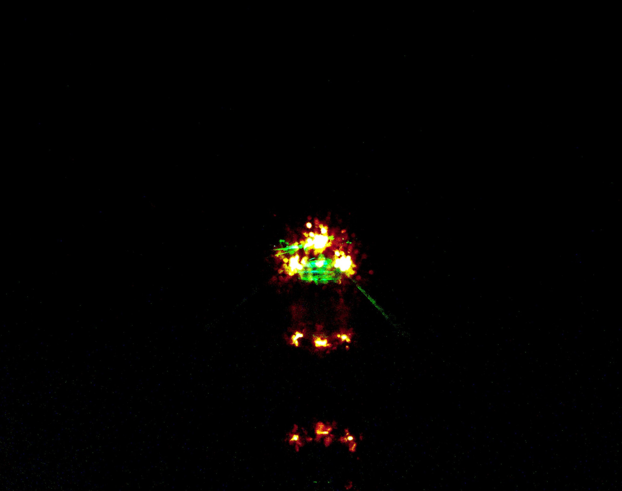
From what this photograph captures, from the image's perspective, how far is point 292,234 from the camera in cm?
739

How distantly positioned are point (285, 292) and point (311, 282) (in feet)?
3.02

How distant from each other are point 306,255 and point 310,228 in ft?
2.75

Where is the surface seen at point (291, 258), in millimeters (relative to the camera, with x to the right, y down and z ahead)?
(-767, 441, 7415)

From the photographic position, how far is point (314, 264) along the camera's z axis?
735 centimetres

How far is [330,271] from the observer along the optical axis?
7294 millimetres

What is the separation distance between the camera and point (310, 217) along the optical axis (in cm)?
733

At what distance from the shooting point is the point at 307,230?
24.2ft

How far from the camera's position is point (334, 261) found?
7.35 meters

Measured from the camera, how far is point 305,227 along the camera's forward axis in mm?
7414

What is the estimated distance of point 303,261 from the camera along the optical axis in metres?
7.35

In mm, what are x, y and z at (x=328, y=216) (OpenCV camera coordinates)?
(417, -863, 7388)

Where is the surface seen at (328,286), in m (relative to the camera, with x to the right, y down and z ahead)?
(0.41, 1.33, 7.37)

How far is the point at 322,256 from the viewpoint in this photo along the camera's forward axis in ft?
24.1
